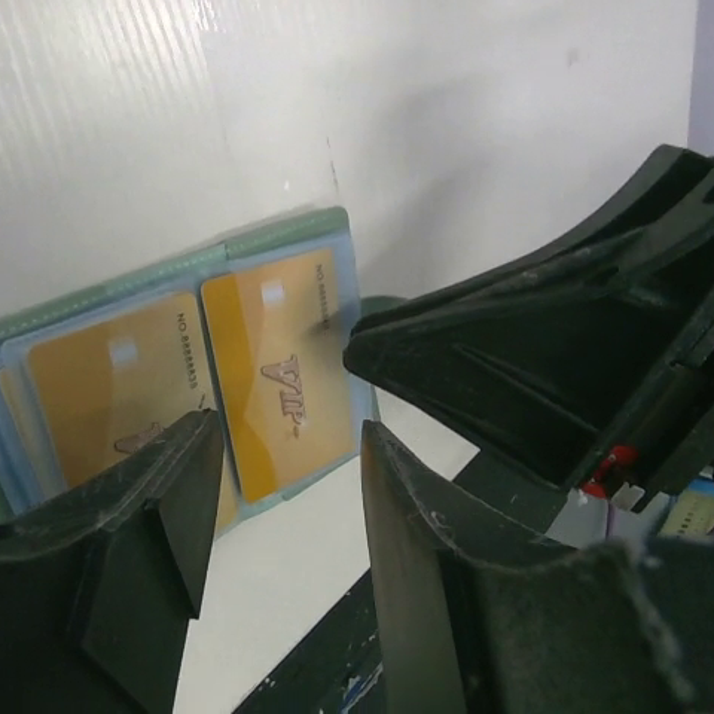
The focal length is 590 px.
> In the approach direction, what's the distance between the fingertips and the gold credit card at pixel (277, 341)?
0.060 metres
